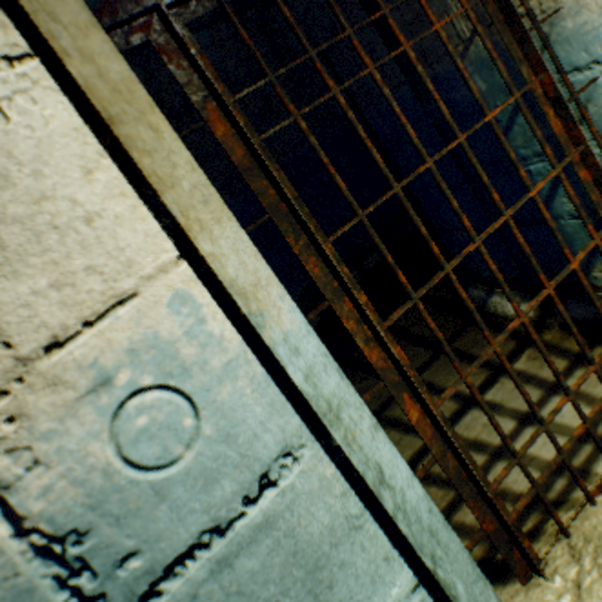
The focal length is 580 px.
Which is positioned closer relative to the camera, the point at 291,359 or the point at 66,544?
the point at 66,544

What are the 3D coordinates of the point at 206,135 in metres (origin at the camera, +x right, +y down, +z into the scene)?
(-0.88, -1.61, 5.52)

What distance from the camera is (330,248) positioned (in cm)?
167

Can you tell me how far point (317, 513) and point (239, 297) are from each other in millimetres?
352

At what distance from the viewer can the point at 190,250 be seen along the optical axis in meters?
0.85

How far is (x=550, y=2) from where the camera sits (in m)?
2.04

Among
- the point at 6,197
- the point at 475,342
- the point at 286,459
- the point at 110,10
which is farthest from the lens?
the point at 475,342

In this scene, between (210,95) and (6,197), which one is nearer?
(6,197)

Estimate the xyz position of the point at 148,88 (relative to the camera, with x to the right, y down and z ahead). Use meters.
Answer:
(-1.30, -1.85, 4.96)

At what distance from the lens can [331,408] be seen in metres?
0.96

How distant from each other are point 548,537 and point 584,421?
0.42 m

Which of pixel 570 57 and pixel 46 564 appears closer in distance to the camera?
pixel 46 564

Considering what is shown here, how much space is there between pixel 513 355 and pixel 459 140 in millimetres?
1792

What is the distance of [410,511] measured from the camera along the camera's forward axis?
3.37 feet

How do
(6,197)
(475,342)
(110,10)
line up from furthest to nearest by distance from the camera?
(475,342), (110,10), (6,197)

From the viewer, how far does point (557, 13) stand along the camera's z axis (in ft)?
6.71

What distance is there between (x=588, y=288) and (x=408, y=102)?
1.60 m

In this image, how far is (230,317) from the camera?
2.90ft

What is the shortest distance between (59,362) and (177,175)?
31cm

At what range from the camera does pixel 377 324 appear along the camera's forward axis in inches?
65.1

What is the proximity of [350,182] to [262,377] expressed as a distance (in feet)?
18.9

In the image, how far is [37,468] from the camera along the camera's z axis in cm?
79

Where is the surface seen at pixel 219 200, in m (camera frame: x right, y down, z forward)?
(-0.13, -0.17, 0.95)
